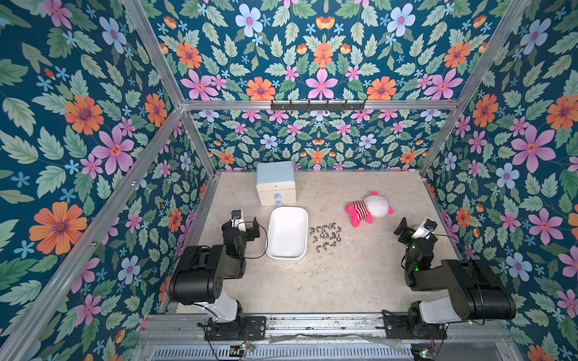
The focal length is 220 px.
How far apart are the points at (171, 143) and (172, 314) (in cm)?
66.3
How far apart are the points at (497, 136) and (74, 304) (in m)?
1.360
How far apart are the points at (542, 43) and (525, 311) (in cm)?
80.7
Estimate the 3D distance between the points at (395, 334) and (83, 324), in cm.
89.9
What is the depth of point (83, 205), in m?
0.566
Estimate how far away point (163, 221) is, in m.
0.885
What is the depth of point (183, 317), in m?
0.786
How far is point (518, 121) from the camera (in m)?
0.706
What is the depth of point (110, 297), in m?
0.643
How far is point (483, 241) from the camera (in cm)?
85.9
